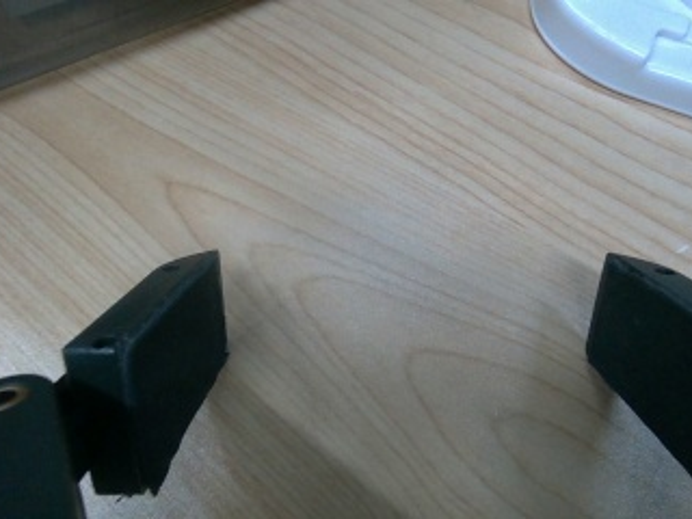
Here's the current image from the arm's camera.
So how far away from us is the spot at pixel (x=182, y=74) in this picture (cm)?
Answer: 14.3 centimeters
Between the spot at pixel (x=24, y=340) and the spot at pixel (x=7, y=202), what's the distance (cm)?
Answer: 4.1 centimeters
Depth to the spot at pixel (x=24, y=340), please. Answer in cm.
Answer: 10.6 centimeters
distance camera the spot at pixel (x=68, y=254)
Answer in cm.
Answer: 11.5 centimeters
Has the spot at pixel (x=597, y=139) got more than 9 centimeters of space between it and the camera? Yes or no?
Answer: Yes
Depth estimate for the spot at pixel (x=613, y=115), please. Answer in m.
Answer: 0.131 meters
